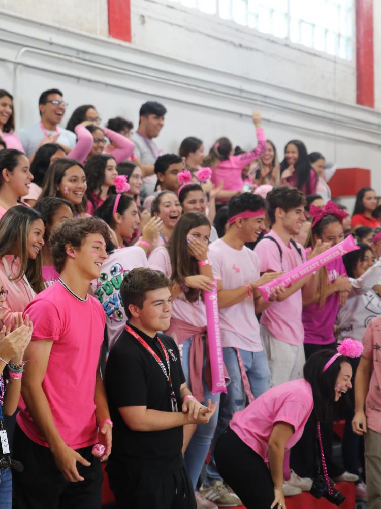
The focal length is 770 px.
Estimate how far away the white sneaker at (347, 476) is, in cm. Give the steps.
Edges: (333, 478), (358, 479)
Actual size across the view ≈ 18.8 cm
Size in pixels = sqrt((358 - 333)^2 + (479 - 478)^2) = 25 px
Distance from the camera = focal length * actual size / size in pixels = 770 * 18.8 / 25 = 579.0 cm
